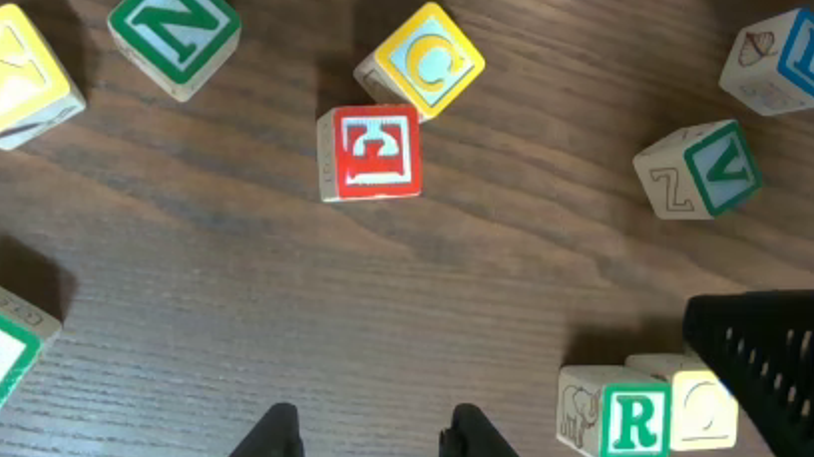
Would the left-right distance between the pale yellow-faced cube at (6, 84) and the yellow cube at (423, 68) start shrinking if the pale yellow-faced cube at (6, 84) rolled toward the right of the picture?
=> yes
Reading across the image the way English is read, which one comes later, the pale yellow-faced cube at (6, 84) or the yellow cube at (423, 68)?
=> the yellow cube
